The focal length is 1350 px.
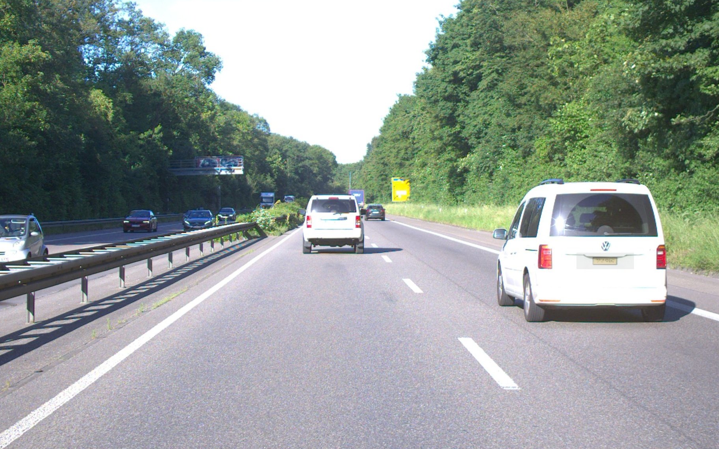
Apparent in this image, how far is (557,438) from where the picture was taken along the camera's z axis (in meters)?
8.98

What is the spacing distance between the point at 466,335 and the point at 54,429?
292 inches

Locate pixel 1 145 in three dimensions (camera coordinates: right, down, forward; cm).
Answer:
(-1945, -430, 7319)

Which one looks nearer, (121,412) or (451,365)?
(121,412)

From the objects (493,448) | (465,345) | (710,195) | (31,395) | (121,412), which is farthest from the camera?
(710,195)

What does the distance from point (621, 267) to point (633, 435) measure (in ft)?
22.8

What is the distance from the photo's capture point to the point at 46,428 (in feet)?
30.2

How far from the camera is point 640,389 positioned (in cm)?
1122

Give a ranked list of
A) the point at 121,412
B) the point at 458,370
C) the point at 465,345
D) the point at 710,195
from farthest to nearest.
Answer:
the point at 710,195 > the point at 465,345 > the point at 458,370 > the point at 121,412

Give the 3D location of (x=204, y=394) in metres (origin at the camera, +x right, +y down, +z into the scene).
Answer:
(-1.24, 1.35, 10.80)

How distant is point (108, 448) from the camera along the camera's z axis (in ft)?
27.8

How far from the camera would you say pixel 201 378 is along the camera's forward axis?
1171cm

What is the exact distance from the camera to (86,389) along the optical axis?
36.4 ft

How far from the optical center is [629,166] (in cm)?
5442

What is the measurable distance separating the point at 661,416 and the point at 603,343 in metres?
5.19

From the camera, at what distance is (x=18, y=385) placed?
11.2 m

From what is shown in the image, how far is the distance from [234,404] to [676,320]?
774cm

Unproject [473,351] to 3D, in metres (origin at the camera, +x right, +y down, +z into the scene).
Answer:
(1.18, 1.31, 14.01)

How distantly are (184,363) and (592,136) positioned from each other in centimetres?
5464

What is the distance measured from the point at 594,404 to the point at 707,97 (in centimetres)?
3418

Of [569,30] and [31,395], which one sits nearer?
[31,395]

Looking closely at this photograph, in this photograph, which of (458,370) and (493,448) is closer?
(493,448)

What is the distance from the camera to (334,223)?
126 ft
